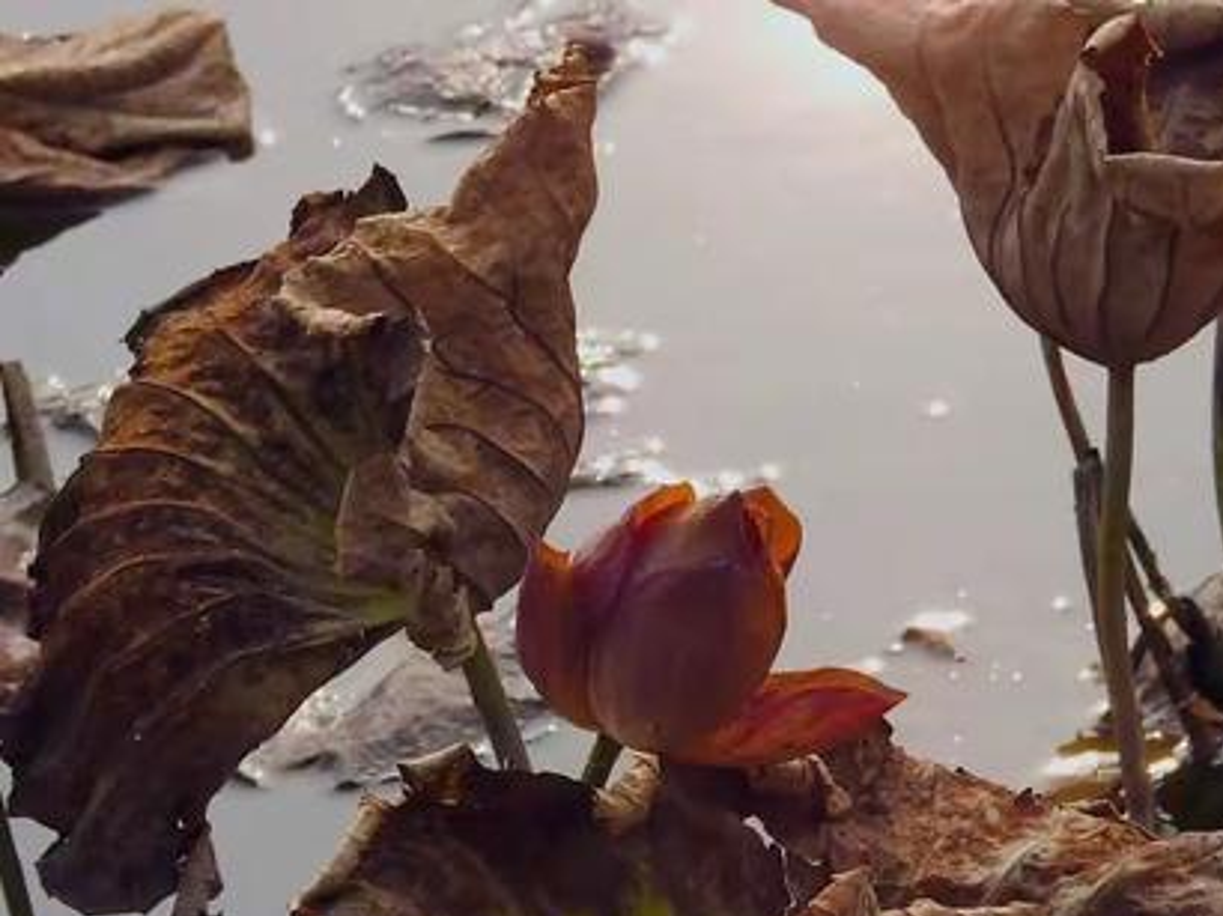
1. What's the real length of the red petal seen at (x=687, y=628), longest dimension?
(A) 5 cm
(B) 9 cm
(B)
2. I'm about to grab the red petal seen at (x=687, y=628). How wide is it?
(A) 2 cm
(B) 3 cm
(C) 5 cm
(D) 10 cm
(C)
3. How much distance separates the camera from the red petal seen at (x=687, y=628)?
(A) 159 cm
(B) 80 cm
(A)
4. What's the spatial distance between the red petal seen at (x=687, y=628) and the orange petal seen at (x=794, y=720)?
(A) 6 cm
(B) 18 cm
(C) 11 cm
(A)
